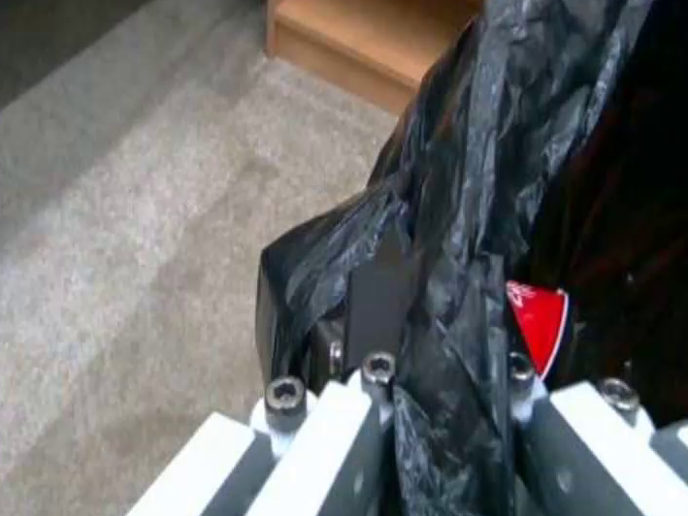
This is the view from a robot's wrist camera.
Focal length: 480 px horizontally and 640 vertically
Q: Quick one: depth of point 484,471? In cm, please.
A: 8.6
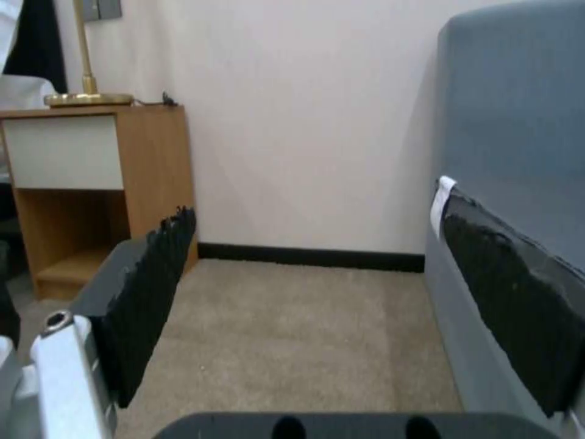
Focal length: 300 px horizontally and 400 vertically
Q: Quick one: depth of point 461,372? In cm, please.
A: 49.8
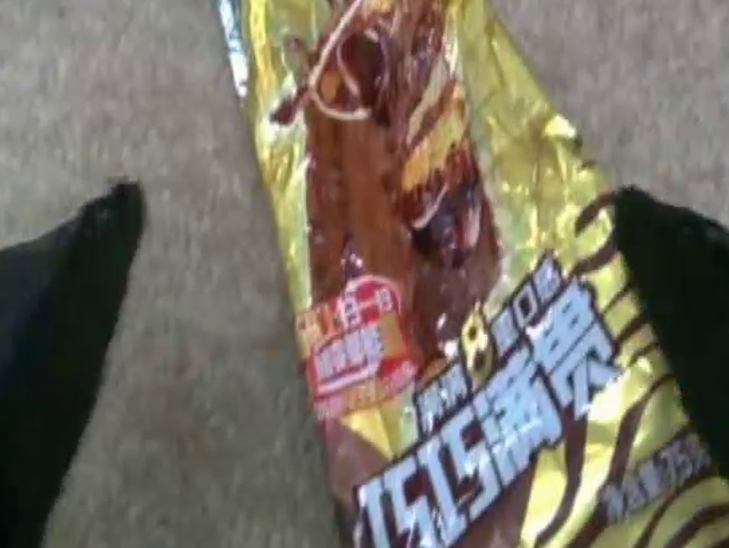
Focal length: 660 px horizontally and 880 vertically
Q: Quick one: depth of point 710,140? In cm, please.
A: 19.1
